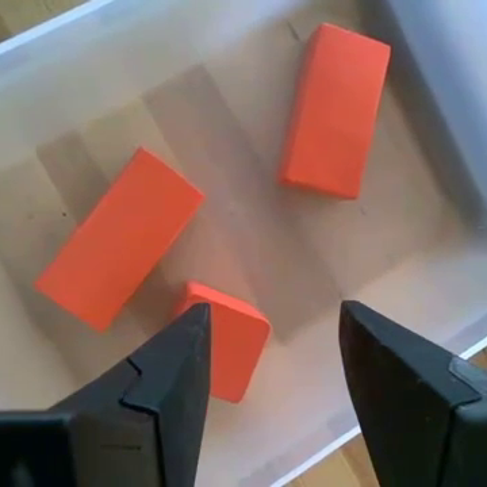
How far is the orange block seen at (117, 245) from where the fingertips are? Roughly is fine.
Approximately 7 centimetres
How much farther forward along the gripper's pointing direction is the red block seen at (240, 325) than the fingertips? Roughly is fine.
Approximately 4 centimetres
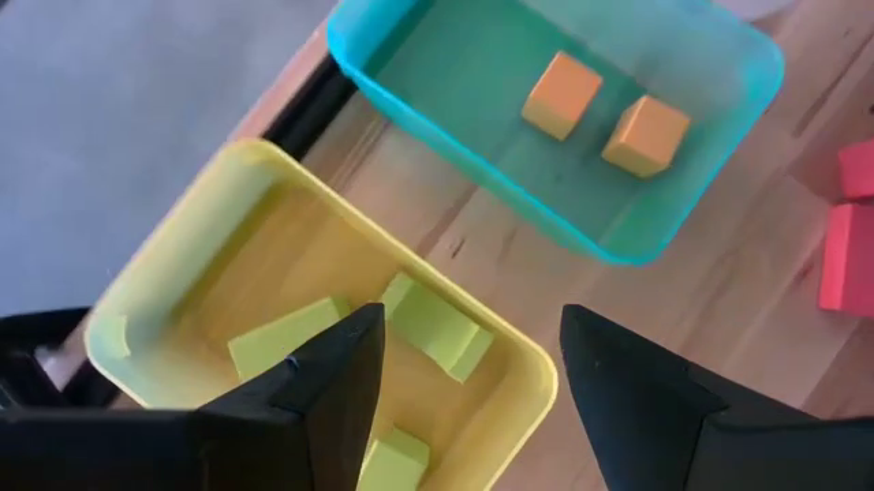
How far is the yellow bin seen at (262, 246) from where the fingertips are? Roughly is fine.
Approximately 19 centimetres
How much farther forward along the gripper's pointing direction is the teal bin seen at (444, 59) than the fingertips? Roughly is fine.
Approximately 19 centimetres
